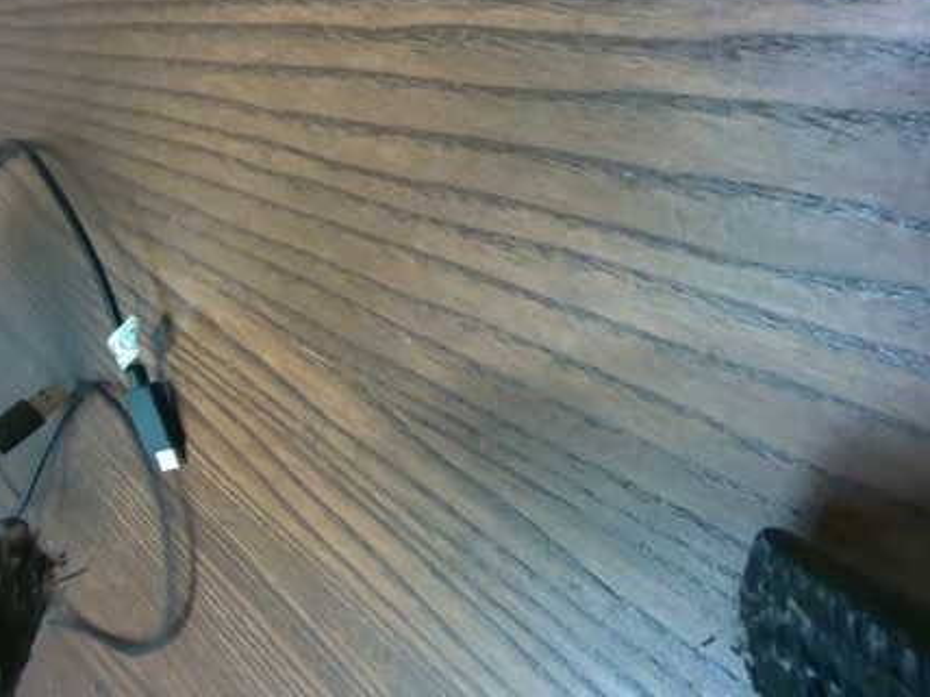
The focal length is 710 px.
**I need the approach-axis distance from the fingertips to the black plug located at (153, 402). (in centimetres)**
11

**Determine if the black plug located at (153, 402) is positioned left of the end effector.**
yep

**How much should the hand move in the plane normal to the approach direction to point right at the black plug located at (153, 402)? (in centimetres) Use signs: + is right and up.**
(-8, -4)

